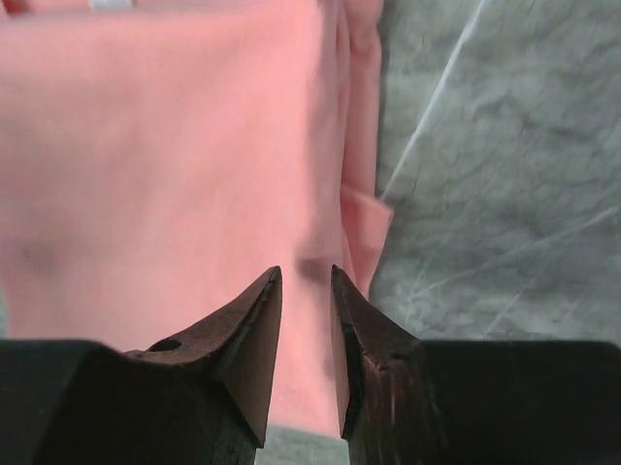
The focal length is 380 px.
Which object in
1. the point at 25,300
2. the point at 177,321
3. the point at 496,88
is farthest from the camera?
the point at 25,300

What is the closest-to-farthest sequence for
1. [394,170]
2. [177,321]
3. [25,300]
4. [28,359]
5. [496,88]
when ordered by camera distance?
[28,359], [496,88], [394,170], [177,321], [25,300]

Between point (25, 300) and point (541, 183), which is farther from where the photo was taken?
point (25, 300)

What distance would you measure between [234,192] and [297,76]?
6.0 cm

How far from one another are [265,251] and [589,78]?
0.477 feet

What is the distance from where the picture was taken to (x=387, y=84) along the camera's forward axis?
0.162 meters

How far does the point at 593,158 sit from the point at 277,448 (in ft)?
0.799

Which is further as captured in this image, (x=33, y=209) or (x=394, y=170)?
(x=33, y=209)

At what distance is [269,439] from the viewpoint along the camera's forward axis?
0.252 meters

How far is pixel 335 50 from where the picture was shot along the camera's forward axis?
141 mm

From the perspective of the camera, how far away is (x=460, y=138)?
0.160 metres

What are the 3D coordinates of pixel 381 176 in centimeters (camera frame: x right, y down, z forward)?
(2.9, -2.5, 17.5)

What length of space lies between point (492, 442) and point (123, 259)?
21.8 cm

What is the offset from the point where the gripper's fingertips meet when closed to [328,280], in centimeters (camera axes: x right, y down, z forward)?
(1.0, 0.3, 1.6)

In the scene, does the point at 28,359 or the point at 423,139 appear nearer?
the point at 28,359

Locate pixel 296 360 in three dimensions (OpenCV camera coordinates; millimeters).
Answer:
(-11, 63, 185)

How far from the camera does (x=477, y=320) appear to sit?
0.596 feet

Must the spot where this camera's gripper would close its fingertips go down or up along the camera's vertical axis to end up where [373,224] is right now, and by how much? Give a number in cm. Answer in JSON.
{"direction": "up", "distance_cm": 2.1}

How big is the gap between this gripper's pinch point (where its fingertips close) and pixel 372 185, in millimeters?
54

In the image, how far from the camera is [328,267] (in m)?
0.164

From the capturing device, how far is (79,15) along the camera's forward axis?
0.546 ft

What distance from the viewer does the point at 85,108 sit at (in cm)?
17.9

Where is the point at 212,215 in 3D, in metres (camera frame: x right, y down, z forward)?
(-0.051, -0.007, 0.183)

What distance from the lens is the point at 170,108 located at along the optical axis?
0.169 metres

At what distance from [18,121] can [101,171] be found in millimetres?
49

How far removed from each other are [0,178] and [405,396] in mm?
255

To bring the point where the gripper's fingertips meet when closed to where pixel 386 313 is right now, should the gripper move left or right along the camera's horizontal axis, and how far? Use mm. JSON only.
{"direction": "right", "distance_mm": 40}
